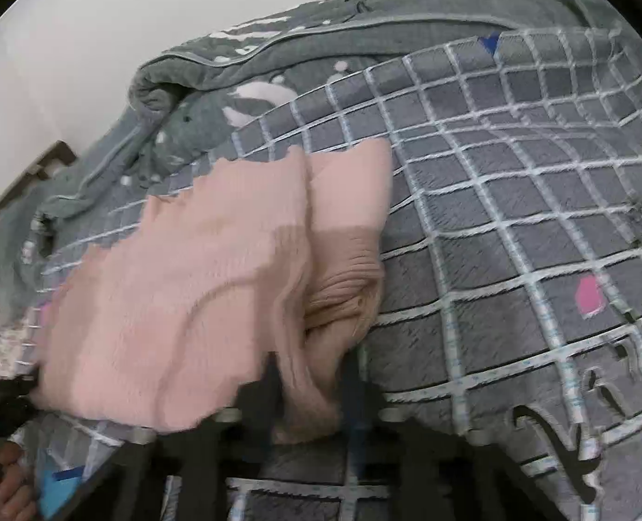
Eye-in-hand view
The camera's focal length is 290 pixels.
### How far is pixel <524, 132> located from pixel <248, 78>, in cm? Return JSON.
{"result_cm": 31.1}

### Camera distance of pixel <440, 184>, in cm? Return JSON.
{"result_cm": 16.7}

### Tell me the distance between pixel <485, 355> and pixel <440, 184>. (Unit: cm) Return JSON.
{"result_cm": 11.5}

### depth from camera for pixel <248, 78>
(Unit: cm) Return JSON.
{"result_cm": 30.4}

